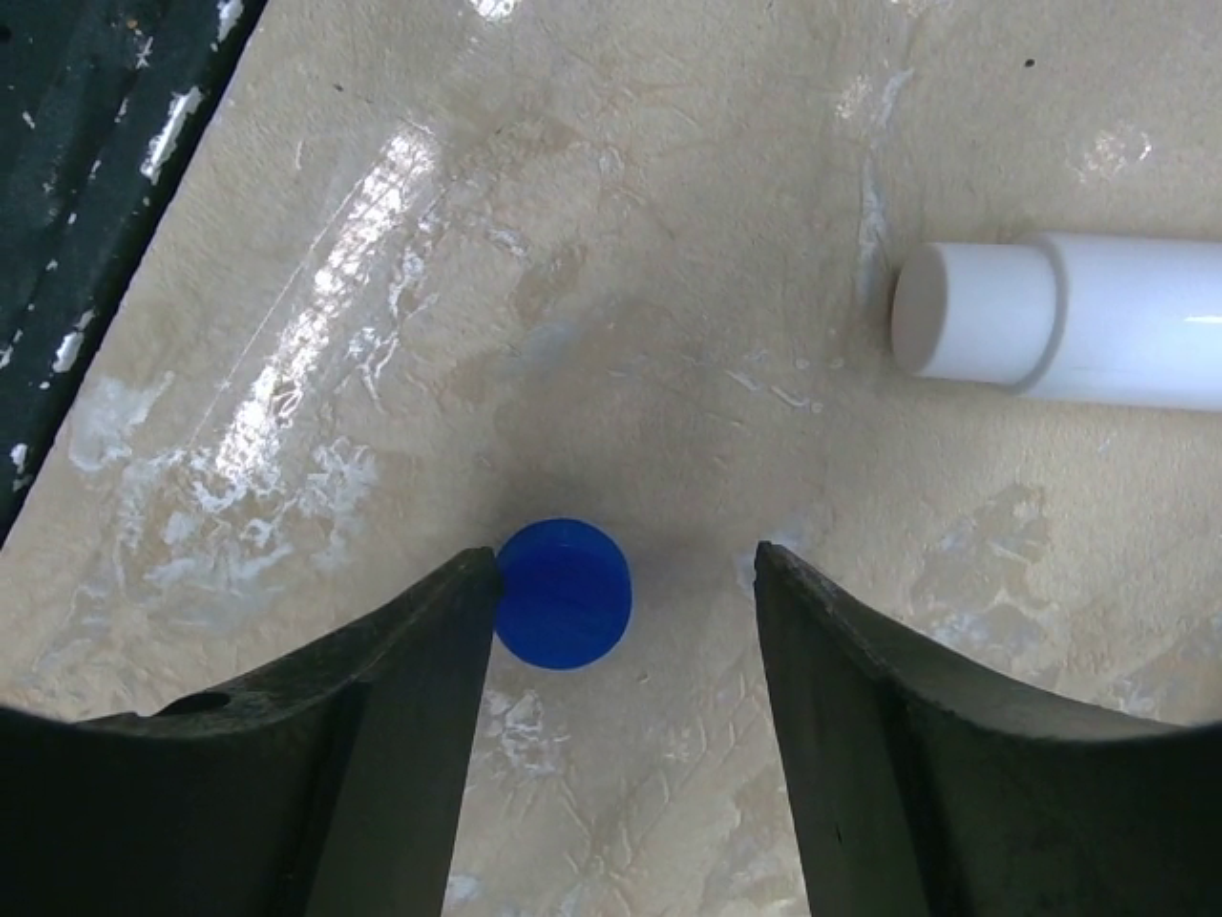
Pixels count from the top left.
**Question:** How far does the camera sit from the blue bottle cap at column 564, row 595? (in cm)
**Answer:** It's roughly 14.7 cm from the lens.

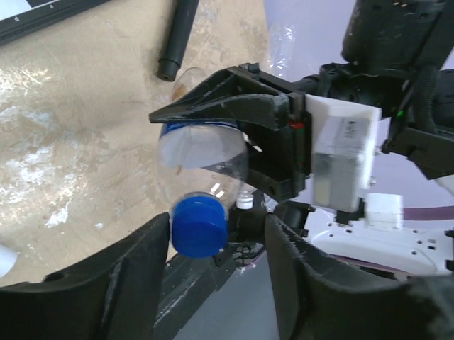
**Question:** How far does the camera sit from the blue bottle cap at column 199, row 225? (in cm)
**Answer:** It's roughly 13.5 cm from the lens.

